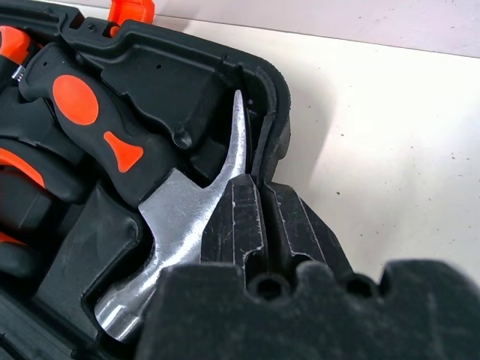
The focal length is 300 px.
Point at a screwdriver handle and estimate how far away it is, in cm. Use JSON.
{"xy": [137, 157], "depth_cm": 12.2}
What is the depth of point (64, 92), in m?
0.149
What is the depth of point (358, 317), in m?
0.050
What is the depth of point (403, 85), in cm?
13.0
